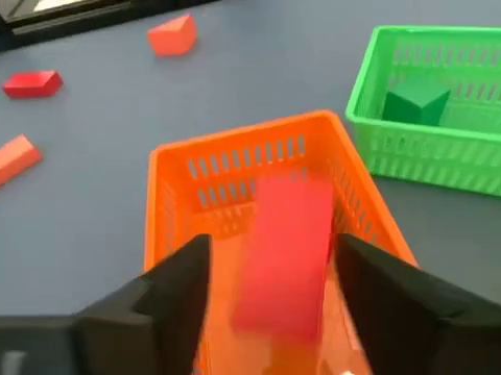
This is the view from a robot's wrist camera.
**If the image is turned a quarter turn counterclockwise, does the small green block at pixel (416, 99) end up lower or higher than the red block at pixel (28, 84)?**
higher

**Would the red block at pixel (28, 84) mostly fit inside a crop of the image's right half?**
no

